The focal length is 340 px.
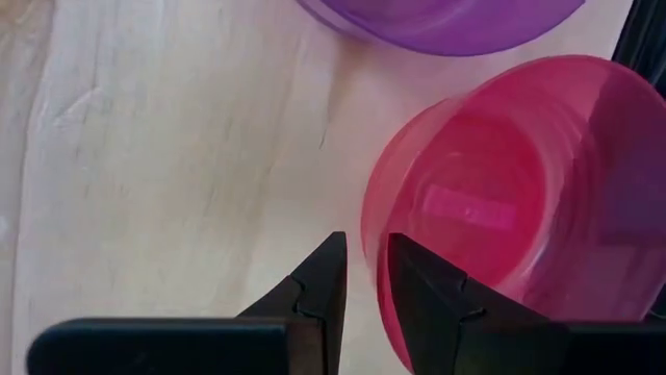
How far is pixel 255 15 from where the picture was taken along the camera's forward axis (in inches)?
4.67

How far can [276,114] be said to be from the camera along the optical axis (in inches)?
5.12

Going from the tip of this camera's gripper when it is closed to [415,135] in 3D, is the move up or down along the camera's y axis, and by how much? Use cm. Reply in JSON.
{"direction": "up", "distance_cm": 4.3}

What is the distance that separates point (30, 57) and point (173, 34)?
4.3 centimetres

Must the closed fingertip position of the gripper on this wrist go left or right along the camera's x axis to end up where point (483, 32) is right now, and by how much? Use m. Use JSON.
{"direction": "right", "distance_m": 0.039}

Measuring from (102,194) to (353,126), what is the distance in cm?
9.8

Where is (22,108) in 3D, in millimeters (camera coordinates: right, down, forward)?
(-101, -27, 108)

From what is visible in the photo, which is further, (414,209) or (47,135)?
(414,209)

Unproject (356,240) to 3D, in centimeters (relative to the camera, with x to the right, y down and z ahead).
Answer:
(1.0, 2.3, 15.5)

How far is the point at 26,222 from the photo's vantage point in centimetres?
11.7

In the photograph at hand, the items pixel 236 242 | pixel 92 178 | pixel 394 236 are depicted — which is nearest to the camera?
pixel 394 236

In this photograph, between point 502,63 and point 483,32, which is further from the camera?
point 502,63

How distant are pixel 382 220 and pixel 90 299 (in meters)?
0.121

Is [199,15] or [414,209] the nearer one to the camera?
[199,15]

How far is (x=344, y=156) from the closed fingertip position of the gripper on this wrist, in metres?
0.047

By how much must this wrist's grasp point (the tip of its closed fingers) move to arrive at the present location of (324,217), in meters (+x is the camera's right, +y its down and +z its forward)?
(-0.015, -0.008, 0.038)

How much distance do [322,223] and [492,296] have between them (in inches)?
3.60

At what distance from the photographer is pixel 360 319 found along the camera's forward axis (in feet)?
0.551

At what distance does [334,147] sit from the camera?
5.51 inches

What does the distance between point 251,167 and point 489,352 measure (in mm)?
107

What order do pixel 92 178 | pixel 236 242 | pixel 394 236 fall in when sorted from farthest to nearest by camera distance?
1. pixel 236 242
2. pixel 92 178
3. pixel 394 236

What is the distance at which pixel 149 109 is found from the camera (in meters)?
0.118

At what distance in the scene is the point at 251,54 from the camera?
0.122m

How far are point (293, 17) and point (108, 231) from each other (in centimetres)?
10.5

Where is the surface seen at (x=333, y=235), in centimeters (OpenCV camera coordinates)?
(0.0, 1.3, 9.9)

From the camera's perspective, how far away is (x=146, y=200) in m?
0.125

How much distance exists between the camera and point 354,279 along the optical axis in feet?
0.527
